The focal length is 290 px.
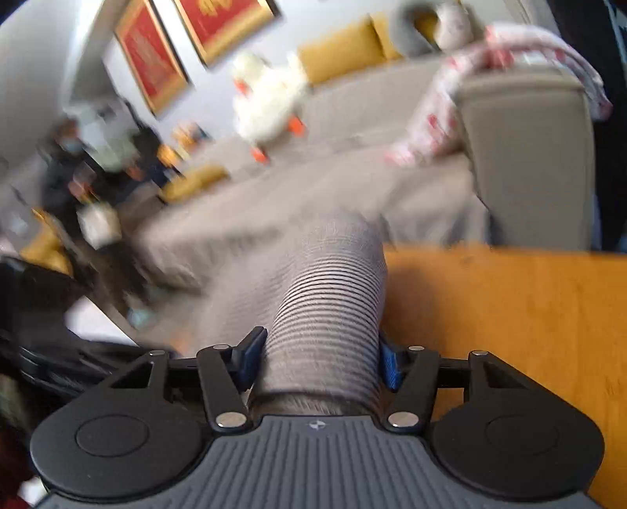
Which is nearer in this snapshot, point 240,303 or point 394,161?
point 240,303

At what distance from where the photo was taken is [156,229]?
1.452 m

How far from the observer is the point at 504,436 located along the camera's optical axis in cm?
4.3

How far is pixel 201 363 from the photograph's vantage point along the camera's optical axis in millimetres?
82

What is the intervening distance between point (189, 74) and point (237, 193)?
3.968 feet

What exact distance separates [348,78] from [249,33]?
68.7 cm

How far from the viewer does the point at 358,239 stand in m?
0.166

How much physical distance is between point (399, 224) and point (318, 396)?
51.4cm

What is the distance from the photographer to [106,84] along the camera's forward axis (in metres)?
1.960

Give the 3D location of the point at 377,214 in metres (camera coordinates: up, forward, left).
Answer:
(0.101, 0.581, -0.124)

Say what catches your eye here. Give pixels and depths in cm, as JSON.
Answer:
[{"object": "white plush duck", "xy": [270, 102], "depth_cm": 121.0}]

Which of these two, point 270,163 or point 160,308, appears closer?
point 270,163

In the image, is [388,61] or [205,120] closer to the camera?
[388,61]

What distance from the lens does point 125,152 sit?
6.822 ft

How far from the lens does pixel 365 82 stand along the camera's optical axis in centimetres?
96.8

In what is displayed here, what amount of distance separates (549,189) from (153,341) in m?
1.782

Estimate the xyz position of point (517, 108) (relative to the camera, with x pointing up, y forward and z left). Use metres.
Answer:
(0.234, 0.315, -0.301)

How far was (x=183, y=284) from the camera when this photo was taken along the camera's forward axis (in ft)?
5.004
